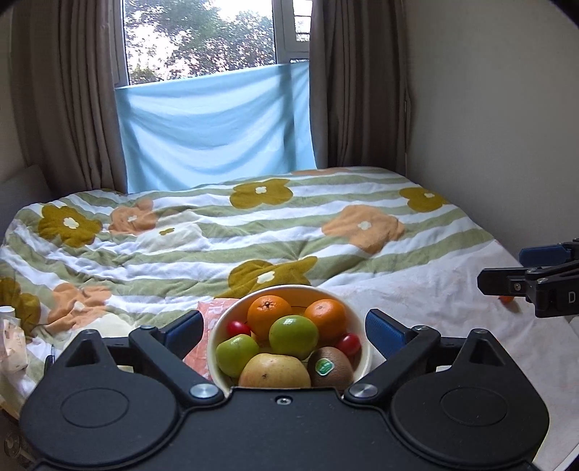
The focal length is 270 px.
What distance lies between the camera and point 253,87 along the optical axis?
1.296 metres

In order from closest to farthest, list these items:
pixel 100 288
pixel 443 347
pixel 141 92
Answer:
pixel 443 347 → pixel 100 288 → pixel 141 92

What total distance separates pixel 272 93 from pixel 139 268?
3.811 feet

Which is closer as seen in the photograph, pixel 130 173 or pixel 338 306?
pixel 338 306

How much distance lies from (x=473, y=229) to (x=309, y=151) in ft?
3.524

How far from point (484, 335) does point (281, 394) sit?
0.082 m

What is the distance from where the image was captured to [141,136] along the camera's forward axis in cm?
128.9

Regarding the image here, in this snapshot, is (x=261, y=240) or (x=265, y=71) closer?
(x=261, y=240)

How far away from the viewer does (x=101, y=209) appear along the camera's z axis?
1085 millimetres

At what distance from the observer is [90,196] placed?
1.127 m

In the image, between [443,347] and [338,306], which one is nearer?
[443,347]

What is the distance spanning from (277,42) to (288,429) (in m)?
1.649

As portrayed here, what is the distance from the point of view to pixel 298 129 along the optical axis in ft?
4.882

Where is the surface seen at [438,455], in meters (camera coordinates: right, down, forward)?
(0.031, 0.041, 0.035)

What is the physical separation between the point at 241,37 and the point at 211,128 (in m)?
0.575

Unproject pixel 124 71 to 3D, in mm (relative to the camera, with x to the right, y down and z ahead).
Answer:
(-885, -1004, 1050)

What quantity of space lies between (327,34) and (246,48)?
452 millimetres

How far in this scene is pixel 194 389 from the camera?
6.2cm

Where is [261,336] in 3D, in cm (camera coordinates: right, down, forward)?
(-2.8, 10.5, 32.7)

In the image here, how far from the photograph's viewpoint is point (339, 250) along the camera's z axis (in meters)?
0.792

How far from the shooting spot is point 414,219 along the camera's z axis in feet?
3.028

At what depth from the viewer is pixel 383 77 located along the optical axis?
1205 millimetres

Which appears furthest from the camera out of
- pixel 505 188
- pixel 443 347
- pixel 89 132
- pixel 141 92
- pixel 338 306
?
pixel 141 92
